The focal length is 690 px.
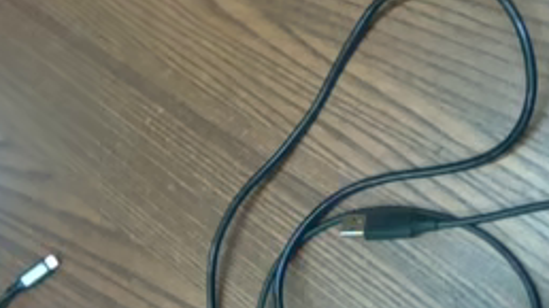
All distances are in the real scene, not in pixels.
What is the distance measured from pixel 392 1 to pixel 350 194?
0.107m

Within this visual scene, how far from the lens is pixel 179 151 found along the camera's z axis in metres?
0.432

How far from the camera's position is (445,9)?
0.350 m

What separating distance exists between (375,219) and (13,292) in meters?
0.275

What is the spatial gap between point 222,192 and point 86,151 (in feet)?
0.368

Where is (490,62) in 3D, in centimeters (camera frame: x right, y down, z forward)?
(10.9, -4.6, 33.6)

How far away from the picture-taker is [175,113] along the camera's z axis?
1.434ft

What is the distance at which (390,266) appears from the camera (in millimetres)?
355

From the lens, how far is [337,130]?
377mm

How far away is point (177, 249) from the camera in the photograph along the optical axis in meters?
0.427

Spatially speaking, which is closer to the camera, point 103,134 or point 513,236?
point 513,236

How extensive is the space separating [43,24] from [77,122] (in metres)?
0.080

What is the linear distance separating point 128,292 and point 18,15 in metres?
0.220

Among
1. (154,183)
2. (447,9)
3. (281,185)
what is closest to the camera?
(447,9)

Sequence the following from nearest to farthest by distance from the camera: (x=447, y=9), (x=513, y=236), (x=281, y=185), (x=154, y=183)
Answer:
1. (x=513, y=236)
2. (x=447, y=9)
3. (x=281, y=185)
4. (x=154, y=183)

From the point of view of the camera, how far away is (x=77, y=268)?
1.535ft

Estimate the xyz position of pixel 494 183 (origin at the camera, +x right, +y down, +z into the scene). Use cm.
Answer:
(10.9, 1.5, 33.0)

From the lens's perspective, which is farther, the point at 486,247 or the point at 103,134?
the point at 103,134

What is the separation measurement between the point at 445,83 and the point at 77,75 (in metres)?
0.258

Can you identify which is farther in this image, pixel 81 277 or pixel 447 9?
pixel 81 277

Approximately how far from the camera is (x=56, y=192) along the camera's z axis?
0.483 m

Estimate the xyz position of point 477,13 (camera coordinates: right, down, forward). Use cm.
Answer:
(10.4, -7.2, 34.1)

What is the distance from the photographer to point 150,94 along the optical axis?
0.449 metres
